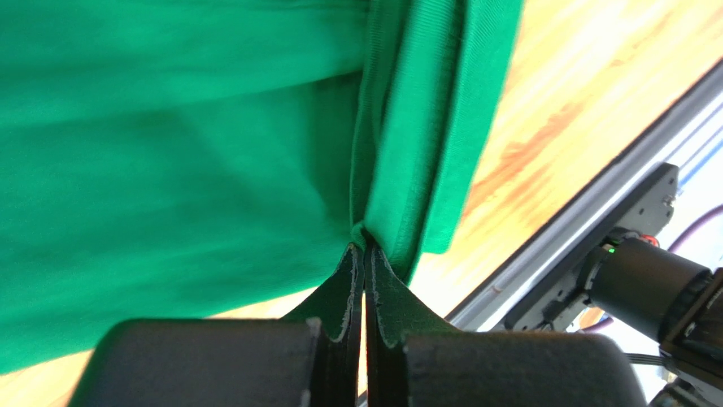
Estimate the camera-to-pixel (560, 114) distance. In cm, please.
about 21.4 centimeters
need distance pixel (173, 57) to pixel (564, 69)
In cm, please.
about 19.4 centimeters
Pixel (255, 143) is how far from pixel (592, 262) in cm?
about 26.9 centimeters
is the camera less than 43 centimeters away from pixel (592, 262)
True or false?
true
